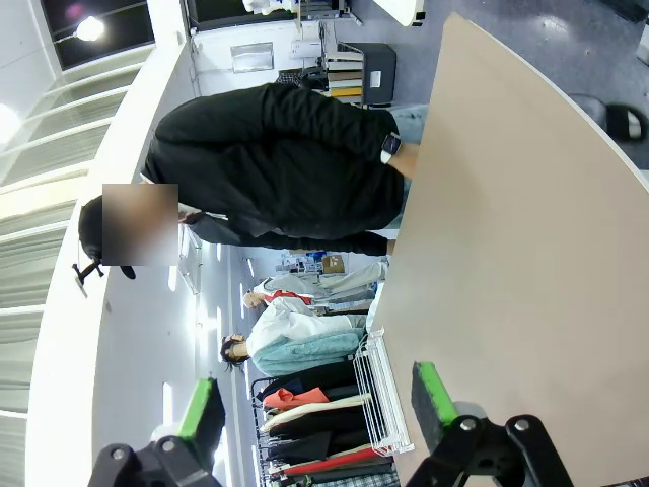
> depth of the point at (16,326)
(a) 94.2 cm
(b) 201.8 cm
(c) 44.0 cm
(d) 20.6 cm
(b) 201.8 cm
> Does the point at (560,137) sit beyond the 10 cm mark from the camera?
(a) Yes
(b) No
(a) Yes
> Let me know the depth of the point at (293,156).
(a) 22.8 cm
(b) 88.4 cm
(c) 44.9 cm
(b) 88.4 cm
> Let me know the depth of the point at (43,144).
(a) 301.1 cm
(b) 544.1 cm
(a) 301.1 cm
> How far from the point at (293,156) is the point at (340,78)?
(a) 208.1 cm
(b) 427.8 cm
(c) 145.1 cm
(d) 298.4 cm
(a) 208.1 cm
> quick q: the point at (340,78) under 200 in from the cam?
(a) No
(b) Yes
(b) Yes
